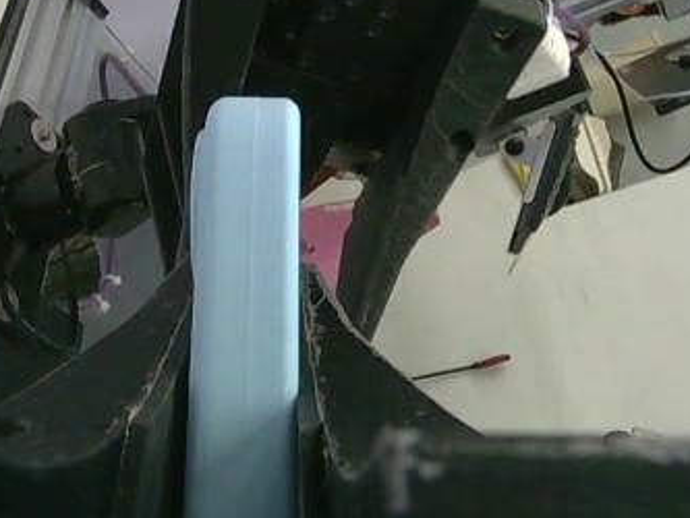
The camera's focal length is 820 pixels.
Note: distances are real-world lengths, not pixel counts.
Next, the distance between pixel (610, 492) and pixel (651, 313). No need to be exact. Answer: about 2.6 meters
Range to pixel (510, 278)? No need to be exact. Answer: about 2.7 meters
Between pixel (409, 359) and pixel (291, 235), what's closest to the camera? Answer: pixel (291, 235)
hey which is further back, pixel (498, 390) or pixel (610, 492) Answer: pixel (498, 390)
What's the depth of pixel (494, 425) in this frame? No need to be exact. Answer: about 2.5 meters
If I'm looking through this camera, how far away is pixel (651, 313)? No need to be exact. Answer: about 2.5 meters
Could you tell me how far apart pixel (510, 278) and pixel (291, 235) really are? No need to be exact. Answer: about 2.6 meters
